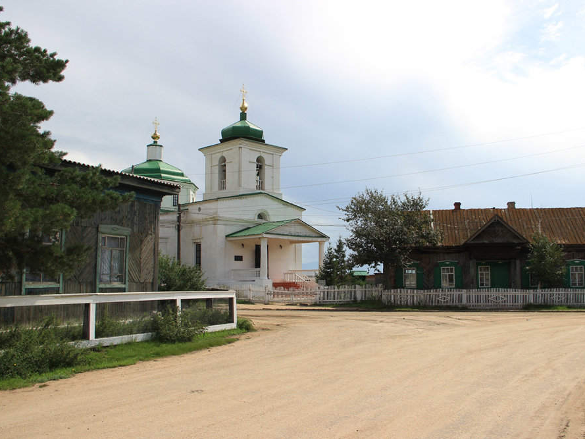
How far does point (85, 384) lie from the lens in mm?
8221

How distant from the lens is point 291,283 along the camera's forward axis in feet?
112

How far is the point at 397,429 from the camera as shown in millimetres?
5820

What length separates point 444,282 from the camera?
30.4m

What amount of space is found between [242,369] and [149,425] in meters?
3.51

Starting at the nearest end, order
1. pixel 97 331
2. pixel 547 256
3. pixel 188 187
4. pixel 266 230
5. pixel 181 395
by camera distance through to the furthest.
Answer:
pixel 181 395, pixel 97 331, pixel 547 256, pixel 266 230, pixel 188 187

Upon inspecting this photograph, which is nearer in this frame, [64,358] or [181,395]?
[181,395]

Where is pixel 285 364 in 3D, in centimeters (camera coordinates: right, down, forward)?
(-13, 263, 976)

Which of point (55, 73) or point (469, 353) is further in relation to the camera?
point (469, 353)

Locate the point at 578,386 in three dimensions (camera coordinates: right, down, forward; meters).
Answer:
(4.28, 2.51, 8.13)

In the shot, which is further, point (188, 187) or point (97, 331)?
point (188, 187)

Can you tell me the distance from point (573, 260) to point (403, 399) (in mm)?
25748

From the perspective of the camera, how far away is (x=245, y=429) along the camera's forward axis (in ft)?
19.0

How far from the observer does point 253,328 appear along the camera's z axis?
15.7 meters

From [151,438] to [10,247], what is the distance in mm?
4692

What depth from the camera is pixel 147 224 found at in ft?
49.5

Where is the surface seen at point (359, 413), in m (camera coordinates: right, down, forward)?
(0.80, 2.31, 6.45)

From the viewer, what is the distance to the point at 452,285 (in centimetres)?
3025

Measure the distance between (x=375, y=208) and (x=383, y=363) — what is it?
1896 centimetres

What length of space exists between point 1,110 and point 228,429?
5.42 m

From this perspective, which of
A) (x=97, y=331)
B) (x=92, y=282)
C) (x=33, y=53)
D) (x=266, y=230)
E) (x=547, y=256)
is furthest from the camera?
(x=266, y=230)

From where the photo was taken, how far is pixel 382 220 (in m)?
27.8

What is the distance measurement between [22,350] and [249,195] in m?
28.7
